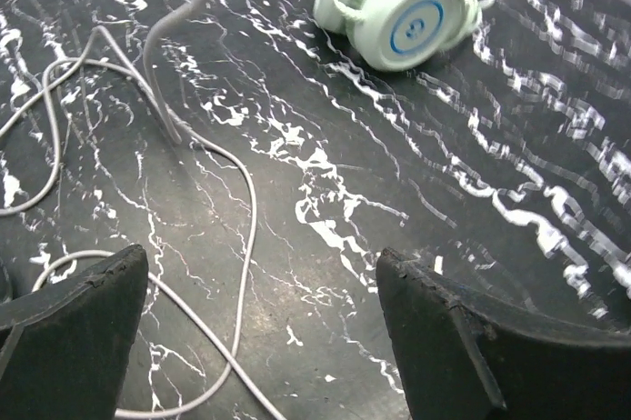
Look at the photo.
Query: Lateral offset direction of the mint-green headphones relative to the TCP: left or right? Reply in plain English.
Result: The mint-green headphones is positioned to the gripper's right.
Query: how far till the fingertips are even with the mint-green headphones
Reply in plain English.
Result: Counting only the direction the gripper points, the mint-green headphones is ahead of the jaw tips by 0.261 m.
